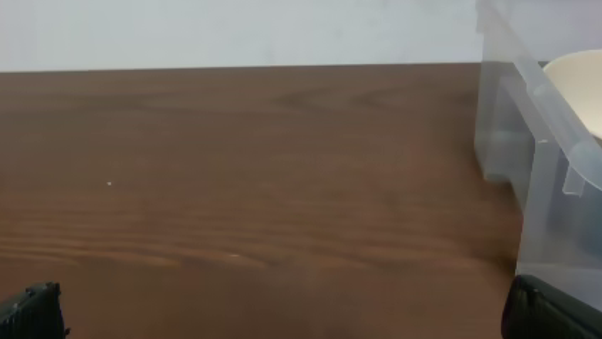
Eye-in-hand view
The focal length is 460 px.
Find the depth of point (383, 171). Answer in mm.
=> It's about 417 millimeters away.
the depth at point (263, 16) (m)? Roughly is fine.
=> I'd estimate 0.57 meters.
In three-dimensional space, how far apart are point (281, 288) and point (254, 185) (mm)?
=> I'd say 115 millimeters.
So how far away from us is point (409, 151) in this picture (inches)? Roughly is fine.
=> It's roughly 17 inches from the lens.
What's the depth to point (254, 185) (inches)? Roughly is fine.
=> Depth: 16 inches.
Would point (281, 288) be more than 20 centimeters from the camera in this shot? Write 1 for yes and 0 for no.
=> 1
